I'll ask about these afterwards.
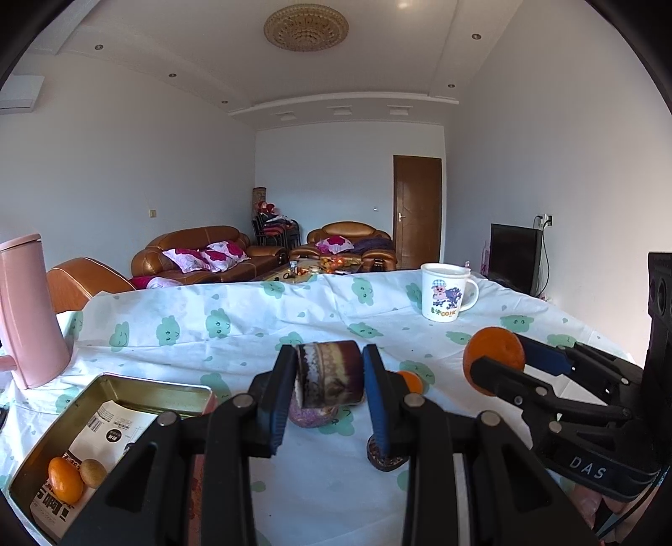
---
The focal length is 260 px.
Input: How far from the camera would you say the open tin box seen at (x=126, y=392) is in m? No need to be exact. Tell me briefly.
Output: Somewhere near 0.2 m.
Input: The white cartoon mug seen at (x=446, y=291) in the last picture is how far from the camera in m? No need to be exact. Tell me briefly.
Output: Approximately 0.4 m.
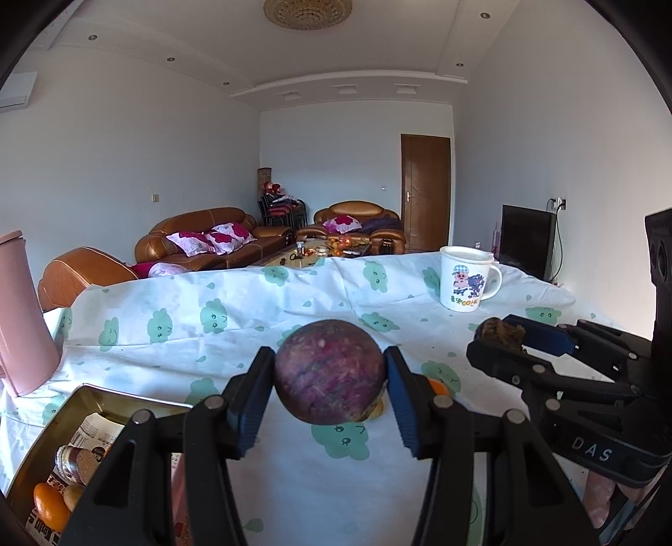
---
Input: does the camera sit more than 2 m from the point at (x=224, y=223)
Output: yes
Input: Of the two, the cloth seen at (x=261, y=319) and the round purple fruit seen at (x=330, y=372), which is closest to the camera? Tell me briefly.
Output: Pretty sure it's the round purple fruit.
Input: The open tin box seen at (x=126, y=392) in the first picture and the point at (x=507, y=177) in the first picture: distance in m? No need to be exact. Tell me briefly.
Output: That's roughly 2.7 m.
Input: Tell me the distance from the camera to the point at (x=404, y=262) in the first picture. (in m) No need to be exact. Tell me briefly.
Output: It's 4.3 m away.
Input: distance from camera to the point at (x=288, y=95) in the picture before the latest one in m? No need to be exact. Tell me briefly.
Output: Somewhere near 3.0 m.
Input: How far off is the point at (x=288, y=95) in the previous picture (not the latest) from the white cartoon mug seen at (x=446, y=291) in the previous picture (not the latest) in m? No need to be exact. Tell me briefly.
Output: Just about 4.0 m.
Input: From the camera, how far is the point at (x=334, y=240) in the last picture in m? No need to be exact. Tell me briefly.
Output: The depth is 2.3 m.
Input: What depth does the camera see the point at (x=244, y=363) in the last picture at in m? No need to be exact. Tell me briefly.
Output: 0.3 m or so.
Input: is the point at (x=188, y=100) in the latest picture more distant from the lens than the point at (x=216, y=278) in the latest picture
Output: yes
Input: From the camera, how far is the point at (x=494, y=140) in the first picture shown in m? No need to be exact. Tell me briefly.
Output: That's 1.9 m.
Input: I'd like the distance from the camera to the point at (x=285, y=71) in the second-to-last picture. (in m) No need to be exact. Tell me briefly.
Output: It's roughly 2.3 m from the lens.
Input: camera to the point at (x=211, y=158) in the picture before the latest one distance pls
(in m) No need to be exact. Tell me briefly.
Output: Looks like 3.2 m.
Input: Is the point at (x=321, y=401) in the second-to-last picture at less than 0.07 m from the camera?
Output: no
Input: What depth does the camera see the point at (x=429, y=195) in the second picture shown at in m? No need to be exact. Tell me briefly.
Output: The depth is 3.9 m.
